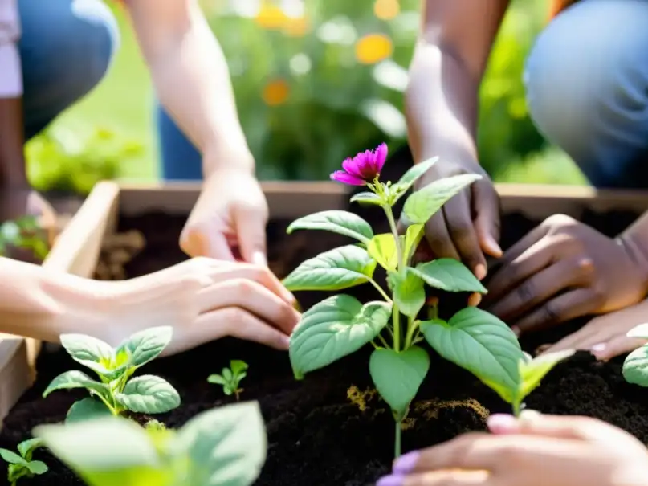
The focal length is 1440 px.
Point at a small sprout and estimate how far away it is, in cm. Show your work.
Pixel: (116, 376)
Opposite edges: (49, 384), (165, 379)
Span in pixels = √((165 − 49)² + (384 − 379)²) = 116 px
True span ≈ 7.0 cm
Depth = focal length × true span / span in pixels = 1440 × 7.0 / 116 = 86.9 cm
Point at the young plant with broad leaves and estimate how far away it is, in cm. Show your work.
Pixel: (400, 297)
Opposite edges: (338, 171), (400, 450)
Span in pixels = √((400 − 338)² + (450 − 171)²) = 286 px
True span ≈ 17.1 cm
Depth = focal length × true span / span in pixels = 1440 × 17.1 / 286 = 86.1 cm
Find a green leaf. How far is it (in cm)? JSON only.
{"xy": [111, 460], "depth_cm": 60.1}
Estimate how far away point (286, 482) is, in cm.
88.0
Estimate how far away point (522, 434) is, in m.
0.76
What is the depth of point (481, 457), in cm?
74.8
